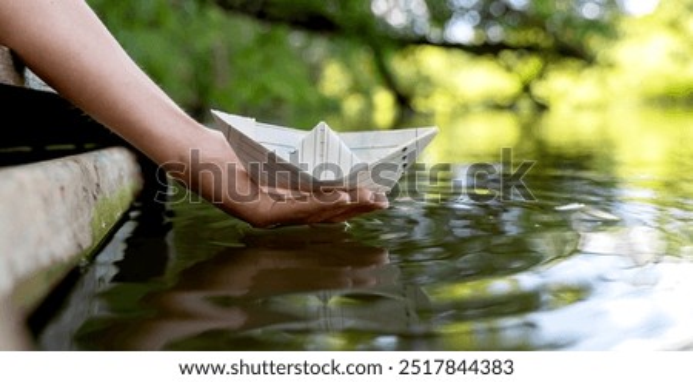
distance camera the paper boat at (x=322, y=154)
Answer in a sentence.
The depth of the paper boat at (x=322, y=154) is 109.1 cm.
